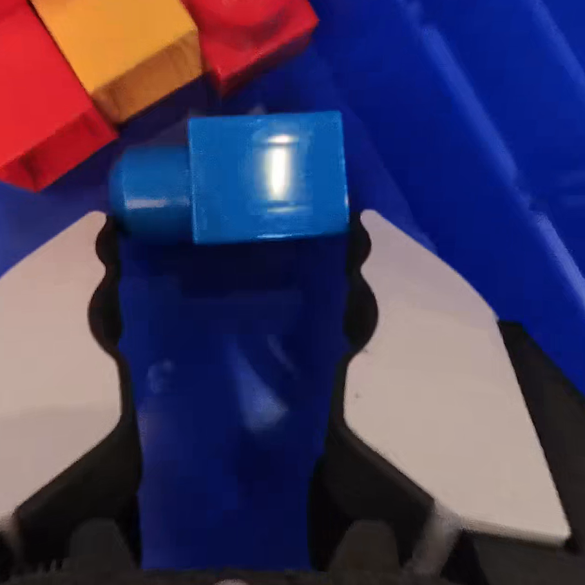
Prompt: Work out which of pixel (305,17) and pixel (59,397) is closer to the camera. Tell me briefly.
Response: Pixel (59,397), I think.

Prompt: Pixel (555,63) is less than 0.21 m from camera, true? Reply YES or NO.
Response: YES

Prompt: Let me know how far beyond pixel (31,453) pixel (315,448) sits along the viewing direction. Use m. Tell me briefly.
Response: 0.099 m, approximately.

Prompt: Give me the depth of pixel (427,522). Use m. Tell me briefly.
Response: Roughly 0.067 m.

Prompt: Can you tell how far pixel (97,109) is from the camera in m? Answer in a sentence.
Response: I'd estimate 0.126 m.

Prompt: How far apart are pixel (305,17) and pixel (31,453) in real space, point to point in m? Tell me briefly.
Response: Estimated: 0.122 m.

